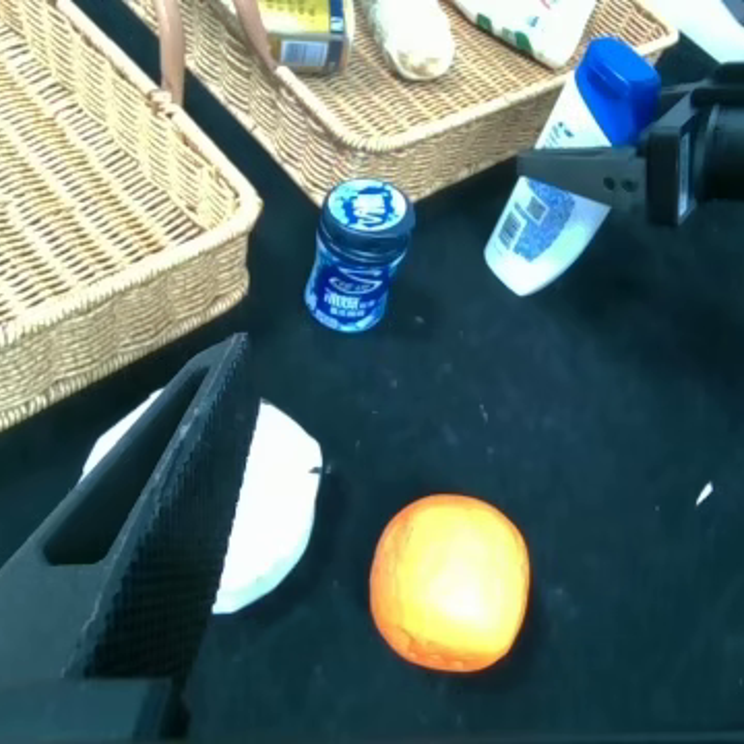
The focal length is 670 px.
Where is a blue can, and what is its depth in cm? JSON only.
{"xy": [368, 220], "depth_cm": 34.5}
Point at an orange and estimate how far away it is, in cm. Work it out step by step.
Position in the image: (451, 575)
Opposite edges: (449, 494), (449, 670)
Span in the image = 670 - 494 = 176 px
True span ≈ 7.3 cm
Depth = focal length * true span / span in the image = 670 * 7.3 / 176 = 27.8 cm
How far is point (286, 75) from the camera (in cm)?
40.9
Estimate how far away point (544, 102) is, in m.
0.517
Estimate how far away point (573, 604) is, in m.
0.351
